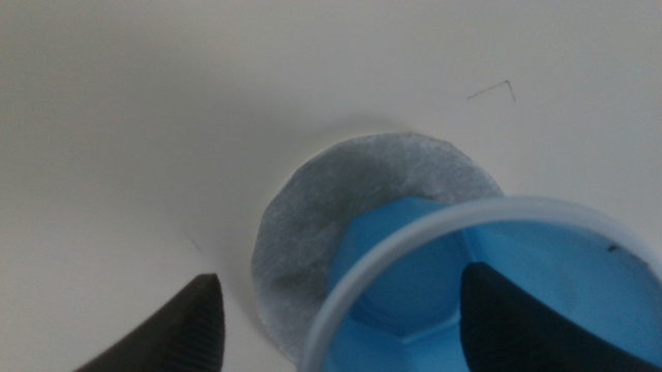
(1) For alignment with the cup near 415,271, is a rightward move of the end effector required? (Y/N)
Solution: Y
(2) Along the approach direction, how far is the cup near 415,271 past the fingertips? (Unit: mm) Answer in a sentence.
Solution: The gripper's remaining advance to be level with the cup near 415,271 is 35 millimetres.
